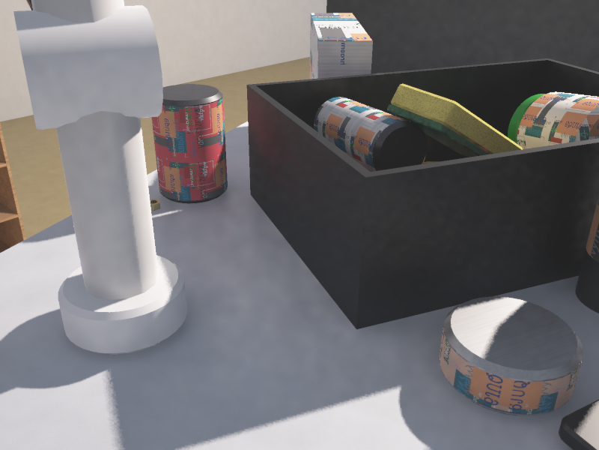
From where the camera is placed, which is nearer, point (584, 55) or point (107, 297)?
point (107, 297)

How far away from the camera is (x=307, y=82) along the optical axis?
24.32 inches

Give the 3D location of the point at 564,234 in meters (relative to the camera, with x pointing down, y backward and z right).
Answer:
(0.007, -0.481, 0.212)

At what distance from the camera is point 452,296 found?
464 millimetres

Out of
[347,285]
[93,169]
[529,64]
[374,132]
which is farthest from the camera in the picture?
[529,64]

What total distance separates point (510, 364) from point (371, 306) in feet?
0.37

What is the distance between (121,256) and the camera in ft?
1.31

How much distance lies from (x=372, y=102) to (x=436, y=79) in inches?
3.22

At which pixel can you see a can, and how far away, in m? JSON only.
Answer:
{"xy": [371, 134], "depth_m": 0.507}

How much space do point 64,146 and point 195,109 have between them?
0.23 m

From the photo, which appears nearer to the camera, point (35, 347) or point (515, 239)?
point (35, 347)

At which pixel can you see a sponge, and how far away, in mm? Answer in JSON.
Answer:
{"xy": [449, 123], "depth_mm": 470}

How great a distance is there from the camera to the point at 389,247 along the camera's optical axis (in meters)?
0.42

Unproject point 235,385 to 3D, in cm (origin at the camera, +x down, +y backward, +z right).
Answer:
(10.3, -38.8, -4.1)

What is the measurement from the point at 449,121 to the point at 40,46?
295mm

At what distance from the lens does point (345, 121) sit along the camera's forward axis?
0.55 metres

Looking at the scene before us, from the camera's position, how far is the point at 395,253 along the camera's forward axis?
0.42 metres

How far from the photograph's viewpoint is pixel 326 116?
584mm

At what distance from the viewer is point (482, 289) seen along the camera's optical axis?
0.47 meters
